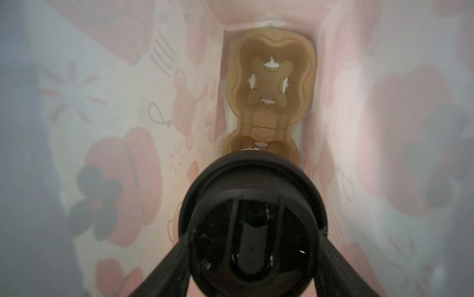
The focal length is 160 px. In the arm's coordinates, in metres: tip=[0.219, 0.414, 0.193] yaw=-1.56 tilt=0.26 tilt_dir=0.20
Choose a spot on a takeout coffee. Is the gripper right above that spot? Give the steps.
Takeout coffee: pixel (252, 226)
Spot straight below the gripper: (248, 238)
Gap right in the picture ~ 0.003 m
Gap up in the picture ~ 0.016 m
Picture right, in the arm's axes = (cos(yaw), sin(yaw)) = (cos(-1.56), sin(-1.56)) = (0.011, -1.000)
Picture up, in the arm's axes = (-sin(yaw), cos(yaw)) = (1.000, 0.011)
Move = gap right * picture right + gap up * picture up = 0.003 * (0.011, -1.000) + 0.016 * (1.000, 0.011) = (0.016, -0.003) m
New position = tip + move = (0.219, 0.414) + (0.016, -0.003) = (0.235, 0.411) m
Length of the move = sqrt(0.016**2 + (-0.003)**2) = 0.016 m
Lined up (within 0.02 m)? 0.016 < 0.02, so yes
